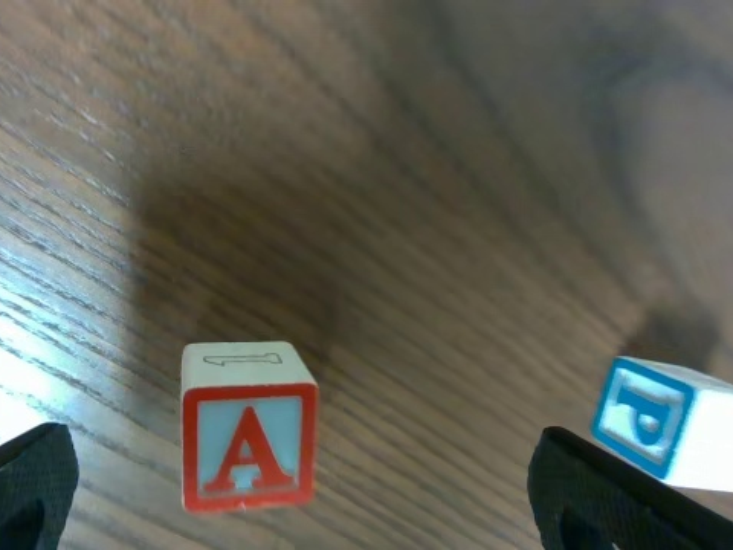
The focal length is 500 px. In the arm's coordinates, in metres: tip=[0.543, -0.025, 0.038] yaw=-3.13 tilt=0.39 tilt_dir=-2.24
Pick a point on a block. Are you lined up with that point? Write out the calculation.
Block: pixel (249, 382)
Spot straight below the gripper: (277, 419)
Error right in the image ≈ -0.006 m
Error up in the image ≈ 0.009 m
Image right, in the arm's axes = (cos(yaw), sin(yaw)) = (cos(-3.13), sin(-3.13)) = (-1.000, -0.012)
Image up, in the arm's axes = (-sin(yaw), cos(yaw)) = (0.012, -1.000)
Move = error right × image right + error up × image up = -0.006 × (-1.000, -0.012) + 0.009 × (0.012, -1.000) = (0.006, -0.009) m
Target = tip + move = (0.543, -0.025) + (0.006, -0.009) = (0.549, -0.034) m
Length of the move = √(0.006² + (-0.009)²) = 0.011 m
Lined up (within 0.02 m)? 0.011 < 0.02, so yes
